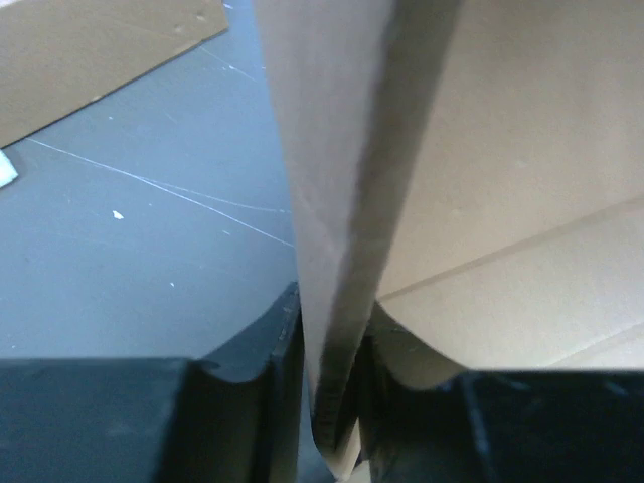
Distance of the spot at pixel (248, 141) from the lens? 23.2 cm
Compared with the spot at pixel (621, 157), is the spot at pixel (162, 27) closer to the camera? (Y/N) N
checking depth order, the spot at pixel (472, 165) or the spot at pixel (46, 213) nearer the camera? The spot at pixel (472, 165)
